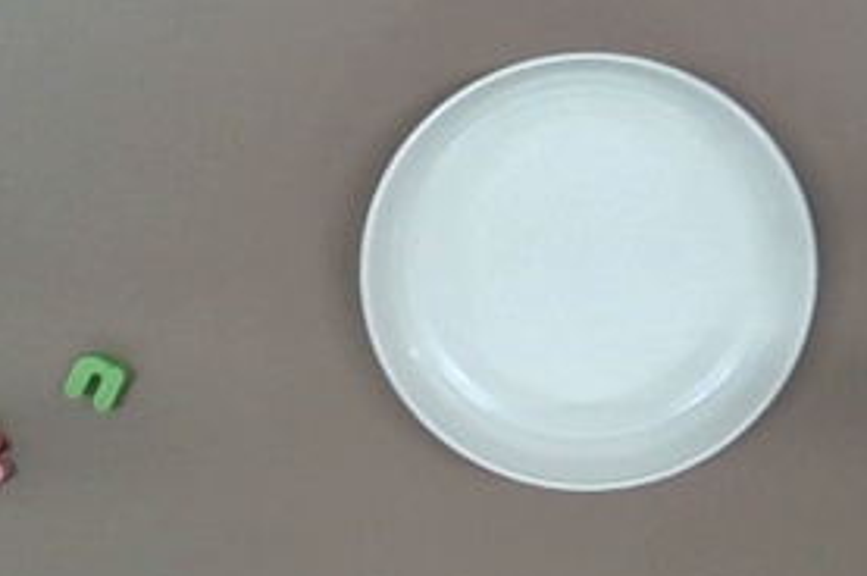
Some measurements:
The breadth of the beige plate seen at 589,273 is about 20.2 cm.
